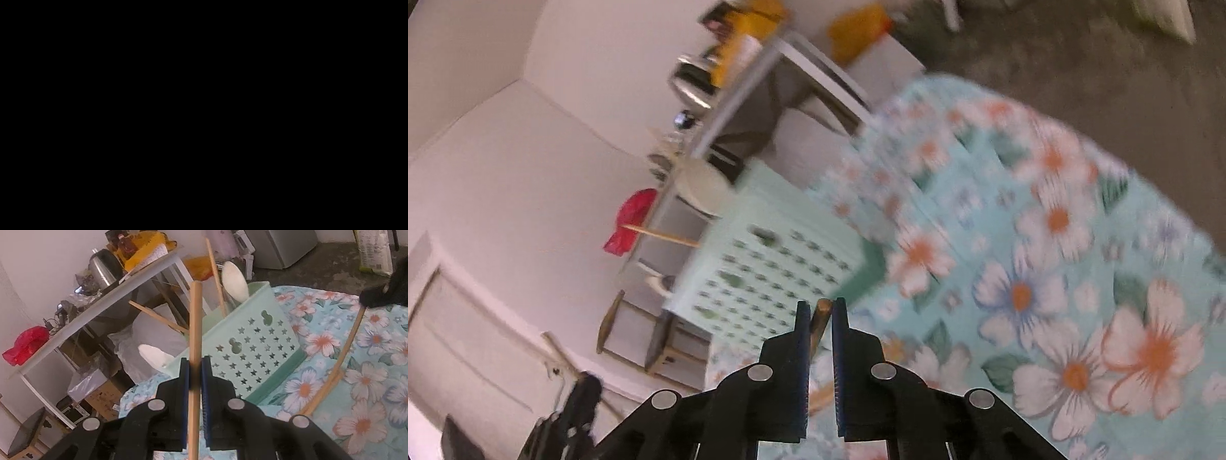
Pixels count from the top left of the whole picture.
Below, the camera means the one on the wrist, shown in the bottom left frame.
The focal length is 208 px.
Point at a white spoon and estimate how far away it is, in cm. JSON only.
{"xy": [235, 285], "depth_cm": 26.5}
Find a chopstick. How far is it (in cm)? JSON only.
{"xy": [194, 344], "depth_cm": 11.3}
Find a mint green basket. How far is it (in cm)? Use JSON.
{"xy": [252, 344], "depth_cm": 26.9}
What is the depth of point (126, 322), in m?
1.711
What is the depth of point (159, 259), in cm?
84.2
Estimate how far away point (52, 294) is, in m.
1.900
